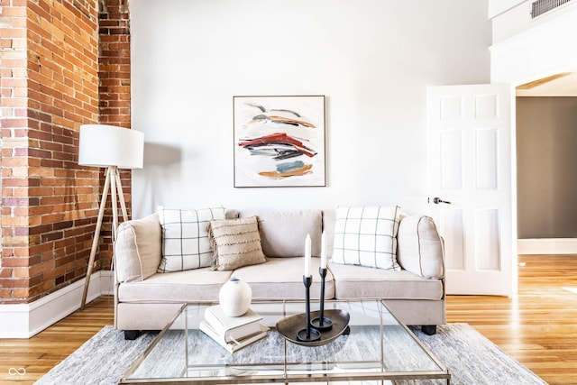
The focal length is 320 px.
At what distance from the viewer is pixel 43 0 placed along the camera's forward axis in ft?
7.89

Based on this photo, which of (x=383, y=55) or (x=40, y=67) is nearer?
(x=40, y=67)

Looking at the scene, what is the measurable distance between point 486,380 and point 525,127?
445cm

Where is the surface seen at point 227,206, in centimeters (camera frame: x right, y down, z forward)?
(-59, 13, 312)

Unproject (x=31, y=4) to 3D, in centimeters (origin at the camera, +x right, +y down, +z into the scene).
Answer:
(-183, -134, 228)

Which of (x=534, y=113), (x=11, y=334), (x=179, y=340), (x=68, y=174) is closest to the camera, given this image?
(x=179, y=340)

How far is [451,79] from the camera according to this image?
3.12m

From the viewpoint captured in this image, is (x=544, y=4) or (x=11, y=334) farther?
(x=544, y=4)

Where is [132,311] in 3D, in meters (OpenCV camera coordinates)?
(-1.01, 0.77, 2.08)

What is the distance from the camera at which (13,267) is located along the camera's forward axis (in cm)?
223

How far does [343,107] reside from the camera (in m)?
3.12

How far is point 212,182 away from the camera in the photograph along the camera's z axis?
3123 mm

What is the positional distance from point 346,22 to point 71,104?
2588 millimetres

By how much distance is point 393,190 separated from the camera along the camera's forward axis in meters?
3.12

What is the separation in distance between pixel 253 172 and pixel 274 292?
1.33 m

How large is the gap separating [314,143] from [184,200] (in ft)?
4.52

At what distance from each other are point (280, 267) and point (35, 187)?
1857mm

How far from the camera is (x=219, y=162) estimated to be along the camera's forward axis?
312cm

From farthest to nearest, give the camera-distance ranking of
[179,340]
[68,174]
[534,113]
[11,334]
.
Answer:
[534,113] > [68,174] > [11,334] > [179,340]

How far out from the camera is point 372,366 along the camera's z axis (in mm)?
1260

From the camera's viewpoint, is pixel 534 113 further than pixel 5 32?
Yes

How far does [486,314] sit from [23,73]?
12.8 ft

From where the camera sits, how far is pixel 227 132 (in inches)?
123
